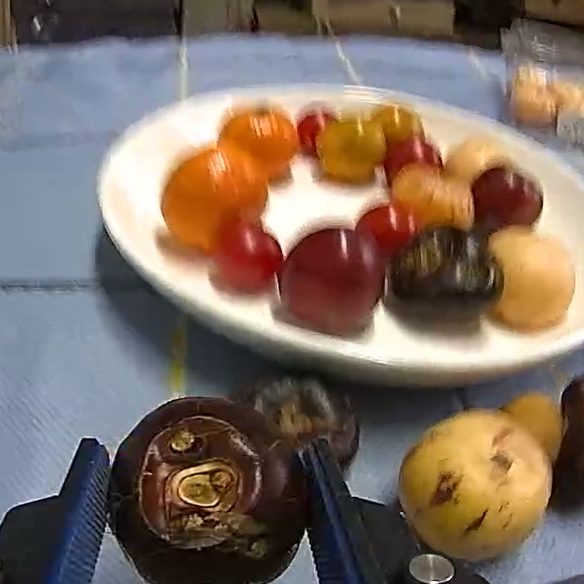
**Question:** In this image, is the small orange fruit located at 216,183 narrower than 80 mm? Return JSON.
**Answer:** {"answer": true}

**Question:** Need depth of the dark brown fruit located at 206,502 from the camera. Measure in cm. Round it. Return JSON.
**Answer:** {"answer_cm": 10}

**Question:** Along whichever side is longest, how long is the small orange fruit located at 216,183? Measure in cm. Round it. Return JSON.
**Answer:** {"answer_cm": 5}

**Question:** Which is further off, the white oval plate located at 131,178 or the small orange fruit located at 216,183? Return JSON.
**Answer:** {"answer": "white oval plate"}

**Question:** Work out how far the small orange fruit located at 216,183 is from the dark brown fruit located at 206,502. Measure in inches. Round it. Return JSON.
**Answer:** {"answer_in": 6}

